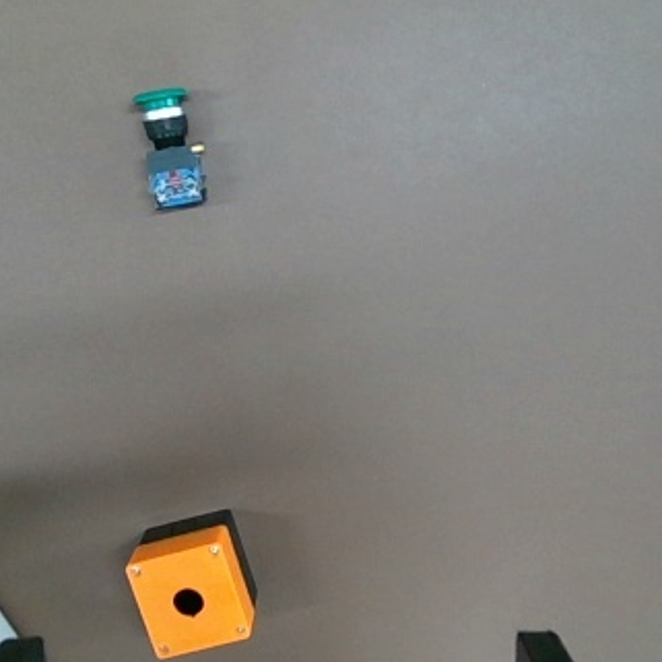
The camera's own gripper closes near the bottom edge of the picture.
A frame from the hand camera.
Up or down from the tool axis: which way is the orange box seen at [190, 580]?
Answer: Down
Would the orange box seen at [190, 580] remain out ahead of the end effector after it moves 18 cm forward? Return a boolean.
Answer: True
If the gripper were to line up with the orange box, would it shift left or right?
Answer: left
